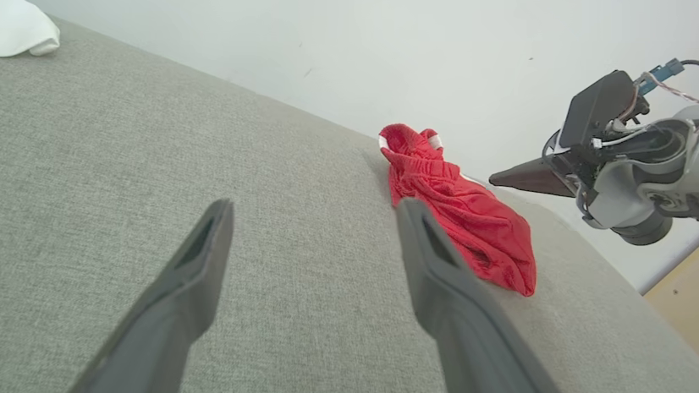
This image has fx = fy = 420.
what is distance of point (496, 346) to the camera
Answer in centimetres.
About 6.9 centimetres.
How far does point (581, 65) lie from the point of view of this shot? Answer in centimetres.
Its depth is about 82.9 centimetres.
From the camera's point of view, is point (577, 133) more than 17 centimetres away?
Yes.
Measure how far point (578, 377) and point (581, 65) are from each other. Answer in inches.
Around 27.3 inches, point to point.
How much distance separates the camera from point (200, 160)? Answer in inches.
Close to 11.1 inches.
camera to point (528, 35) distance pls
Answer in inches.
It's roughly 30.1 inches from the lens.
